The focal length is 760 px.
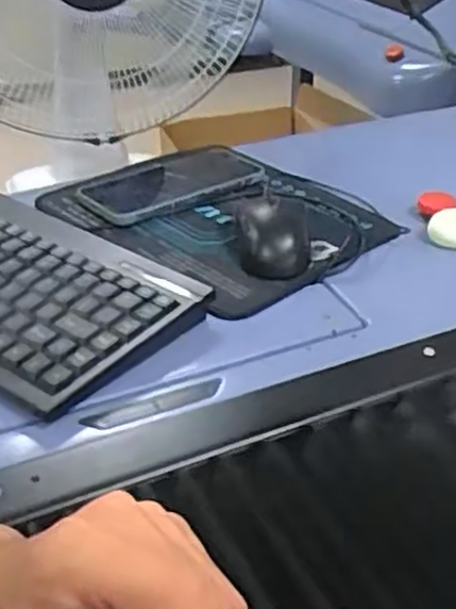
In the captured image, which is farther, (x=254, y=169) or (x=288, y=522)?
(x=254, y=169)

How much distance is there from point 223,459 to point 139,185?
325 millimetres

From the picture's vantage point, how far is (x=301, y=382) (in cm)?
48.1

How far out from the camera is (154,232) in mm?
632

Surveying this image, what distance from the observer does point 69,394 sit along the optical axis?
446 millimetres

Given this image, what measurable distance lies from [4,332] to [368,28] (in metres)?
1.510

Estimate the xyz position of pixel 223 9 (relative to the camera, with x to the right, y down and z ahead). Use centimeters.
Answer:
(-0.5, -47.1, 122.5)

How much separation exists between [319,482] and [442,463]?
0.250ft

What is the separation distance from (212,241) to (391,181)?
0.754ft

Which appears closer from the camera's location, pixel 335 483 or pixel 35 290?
pixel 335 483

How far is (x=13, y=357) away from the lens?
468 mm

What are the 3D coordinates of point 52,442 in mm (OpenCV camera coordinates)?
(-98, 78, 440)

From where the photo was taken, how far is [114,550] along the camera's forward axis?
9.08 inches

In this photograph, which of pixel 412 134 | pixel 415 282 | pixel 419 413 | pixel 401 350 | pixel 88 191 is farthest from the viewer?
pixel 412 134

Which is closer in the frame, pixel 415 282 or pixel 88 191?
pixel 415 282

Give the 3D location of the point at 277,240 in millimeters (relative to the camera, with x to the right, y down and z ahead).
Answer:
(39, -49, 585)

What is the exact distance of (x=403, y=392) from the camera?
1.547 ft

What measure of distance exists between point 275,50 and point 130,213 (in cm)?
143.9

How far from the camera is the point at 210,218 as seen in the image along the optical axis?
25.71 inches

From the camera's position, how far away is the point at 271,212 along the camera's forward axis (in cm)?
59.9

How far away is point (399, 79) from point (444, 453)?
4.201ft

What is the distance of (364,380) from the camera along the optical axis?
483mm

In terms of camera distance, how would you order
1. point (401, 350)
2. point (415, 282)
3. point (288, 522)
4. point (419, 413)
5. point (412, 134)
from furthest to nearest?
point (412, 134) > point (415, 282) > point (401, 350) > point (419, 413) > point (288, 522)
